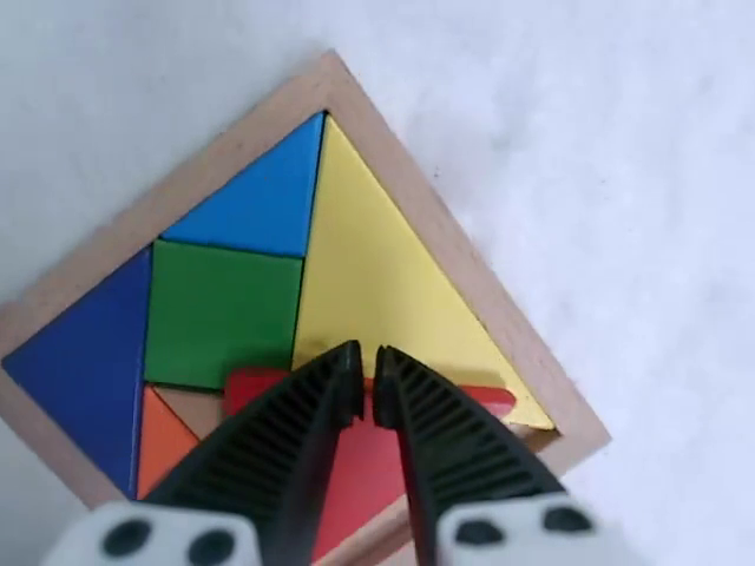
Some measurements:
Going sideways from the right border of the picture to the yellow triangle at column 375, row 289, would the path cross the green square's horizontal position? no
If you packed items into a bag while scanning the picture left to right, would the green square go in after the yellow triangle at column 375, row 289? no
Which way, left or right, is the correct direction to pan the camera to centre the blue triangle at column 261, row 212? left
